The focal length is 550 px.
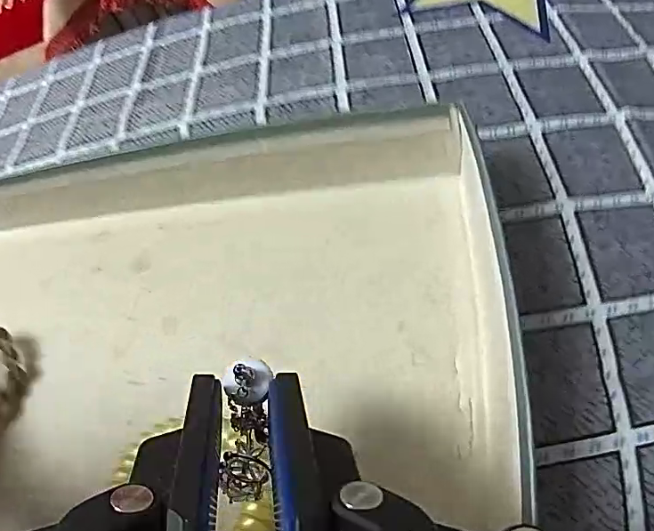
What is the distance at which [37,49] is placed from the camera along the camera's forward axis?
2.653 feet

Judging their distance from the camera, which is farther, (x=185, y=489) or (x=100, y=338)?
(x=100, y=338)

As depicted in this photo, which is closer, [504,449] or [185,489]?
[185,489]

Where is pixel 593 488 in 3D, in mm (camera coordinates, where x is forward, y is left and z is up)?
(132, -77, -62)

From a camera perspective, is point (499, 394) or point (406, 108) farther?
point (406, 108)

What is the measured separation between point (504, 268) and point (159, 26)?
286 millimetres

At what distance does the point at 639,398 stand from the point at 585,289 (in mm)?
41

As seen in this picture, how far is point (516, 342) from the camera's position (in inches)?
5.08

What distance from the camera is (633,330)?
0.509 feet

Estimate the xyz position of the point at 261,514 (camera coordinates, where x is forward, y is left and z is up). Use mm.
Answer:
(137, 16, -68)

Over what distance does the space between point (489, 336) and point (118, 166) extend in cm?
15.3

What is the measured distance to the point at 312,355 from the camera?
173 millimetres

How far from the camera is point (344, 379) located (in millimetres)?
166

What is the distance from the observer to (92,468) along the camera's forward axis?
16.0cm

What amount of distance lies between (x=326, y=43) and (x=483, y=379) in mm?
197

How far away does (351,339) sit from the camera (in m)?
0.174

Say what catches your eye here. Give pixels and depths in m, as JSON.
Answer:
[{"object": "pearl", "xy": [247, 380], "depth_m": 0.116}]

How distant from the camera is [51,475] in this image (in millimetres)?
161
